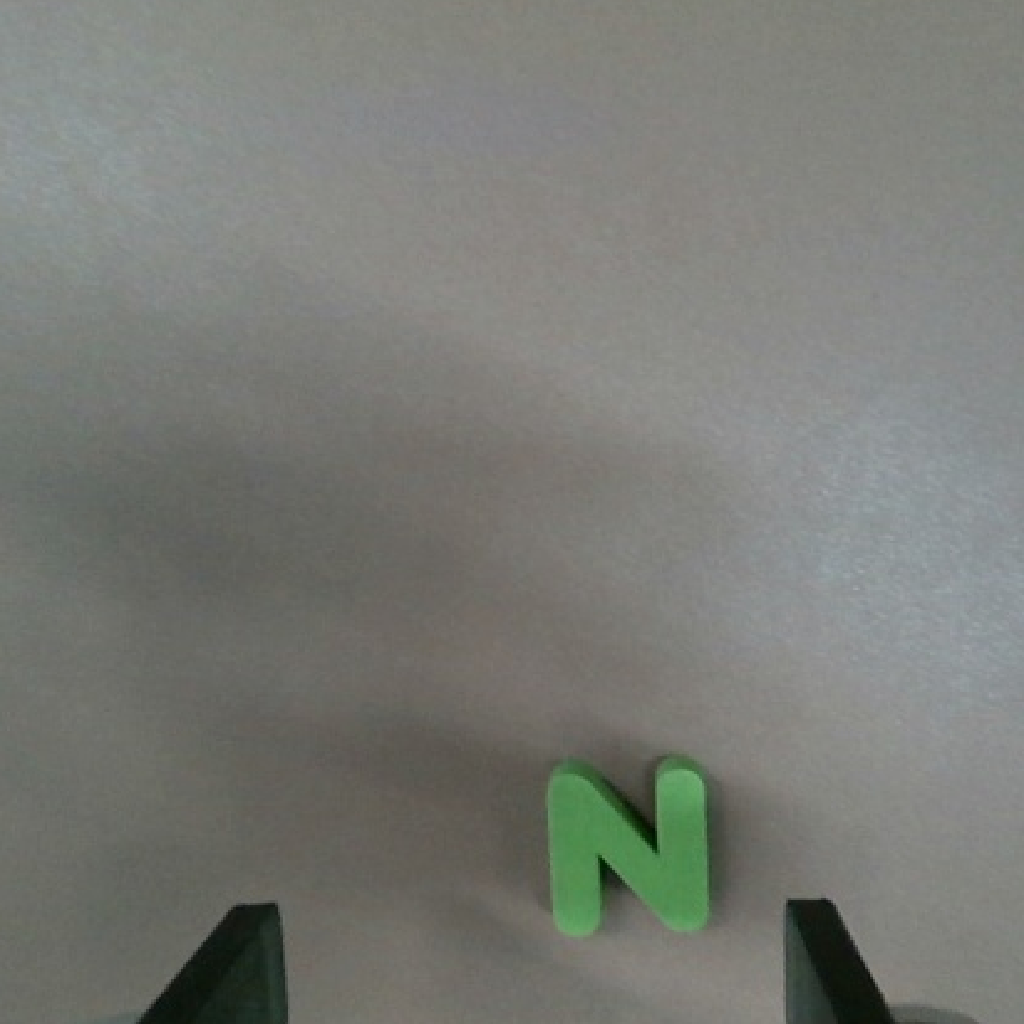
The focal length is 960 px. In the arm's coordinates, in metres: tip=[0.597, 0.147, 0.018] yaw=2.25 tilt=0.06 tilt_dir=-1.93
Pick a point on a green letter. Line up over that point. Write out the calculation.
Green letter: at (628, 849)
Going straight down, the gripper lands at: (542, 889)
Offset right in the image ≈ 0.016 m
Offset up in the image ≈ 0.007 m
Image right, in the arm's axes = (cos(yaw), sin(yaw)) = (cos(2.25), sin(2.25)) = (-0.628, 0.778)
Image up, in the arm's axes = (-sin(yaw), cos(yaw)) = (-0.778, -0.628)
Move = offset right × image right + offset up × image up = 0.016 × (-0.628, 0.778) + 0.007 × (-0.778, -0.628) = (-0.015, 0.008) m
Goal = tip + move = (0.597, 0.147) + (-0.015, 0.008) = (0.582, 0.155) m
Length of the move = √((-0.015)² + 0.008²) = 0.017 m
Lined up to begin with (within 0.02 m)? 0.017 < 0.02, so yes
